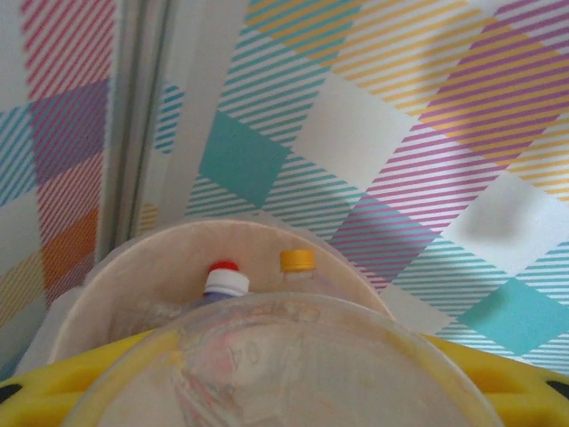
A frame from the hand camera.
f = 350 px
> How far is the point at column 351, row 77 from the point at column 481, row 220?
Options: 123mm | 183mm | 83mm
183mm
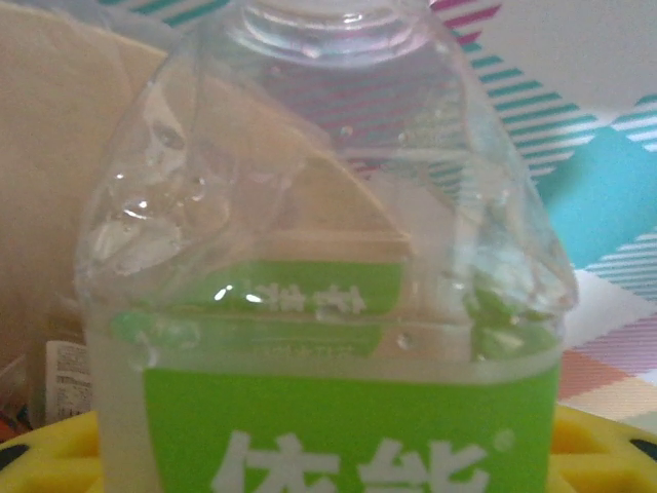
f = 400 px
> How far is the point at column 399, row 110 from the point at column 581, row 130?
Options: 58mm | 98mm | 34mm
98mm
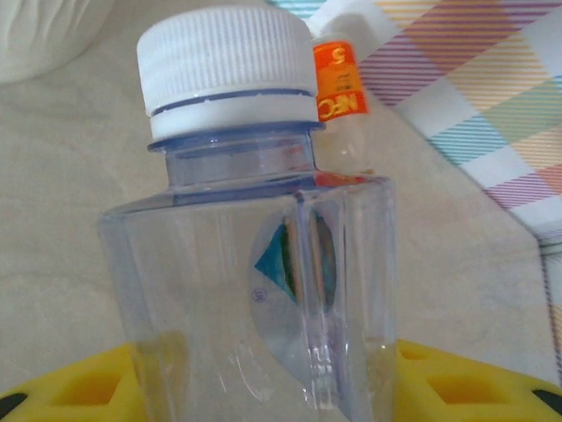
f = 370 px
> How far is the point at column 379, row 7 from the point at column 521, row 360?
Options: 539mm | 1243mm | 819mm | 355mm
539mm
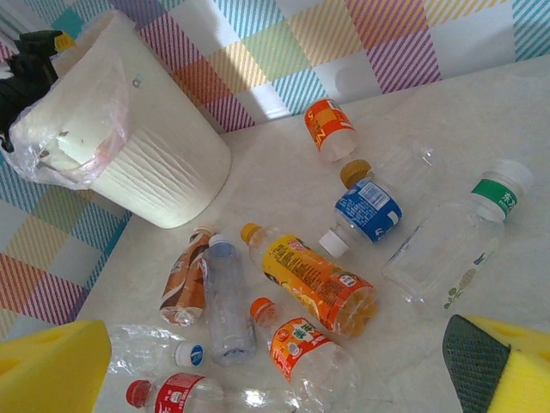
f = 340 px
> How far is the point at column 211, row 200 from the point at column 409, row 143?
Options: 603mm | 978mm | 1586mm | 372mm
372mm
